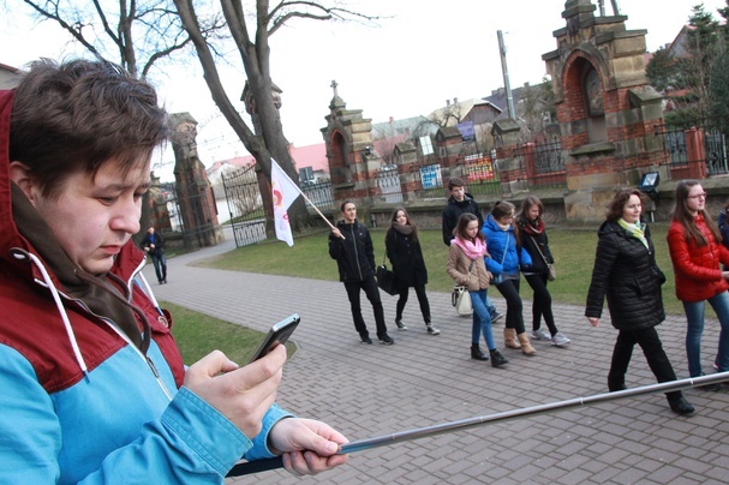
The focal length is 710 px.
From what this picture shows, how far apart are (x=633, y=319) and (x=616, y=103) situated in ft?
33.7

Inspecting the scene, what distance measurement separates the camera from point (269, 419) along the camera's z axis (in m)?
1.73

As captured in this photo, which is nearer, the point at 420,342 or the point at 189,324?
the point at 420,342

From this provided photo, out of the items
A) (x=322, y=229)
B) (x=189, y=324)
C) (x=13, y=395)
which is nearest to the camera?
(x=13, y=395)

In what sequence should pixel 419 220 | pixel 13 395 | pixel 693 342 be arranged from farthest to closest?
pixel 419 220 → pixel 693 342 → pixel 13 395

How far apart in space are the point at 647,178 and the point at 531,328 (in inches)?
266

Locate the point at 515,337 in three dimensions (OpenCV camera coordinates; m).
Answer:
(1.80, 1.14, 8.45)

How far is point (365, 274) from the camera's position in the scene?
970 centimetres

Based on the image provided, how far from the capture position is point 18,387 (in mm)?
1147

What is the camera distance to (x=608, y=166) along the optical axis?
15.4m

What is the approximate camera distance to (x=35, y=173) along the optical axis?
1.29 meters

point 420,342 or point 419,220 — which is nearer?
point 420,342

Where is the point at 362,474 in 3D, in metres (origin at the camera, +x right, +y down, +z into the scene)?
(-0.02, 1.79, 5.41)

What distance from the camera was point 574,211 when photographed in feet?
53.1

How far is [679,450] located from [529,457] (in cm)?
104

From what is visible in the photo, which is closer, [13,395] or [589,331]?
[13,395]

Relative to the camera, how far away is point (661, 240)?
12.7 metres

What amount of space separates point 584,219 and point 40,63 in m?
15.6

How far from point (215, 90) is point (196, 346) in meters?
16.1

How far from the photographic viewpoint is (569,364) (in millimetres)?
7415

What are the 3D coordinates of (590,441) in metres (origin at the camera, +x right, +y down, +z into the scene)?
(1.74, 1.53, 5.44)

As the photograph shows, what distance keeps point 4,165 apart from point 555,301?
31.6 ft

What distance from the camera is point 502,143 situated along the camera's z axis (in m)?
19.1
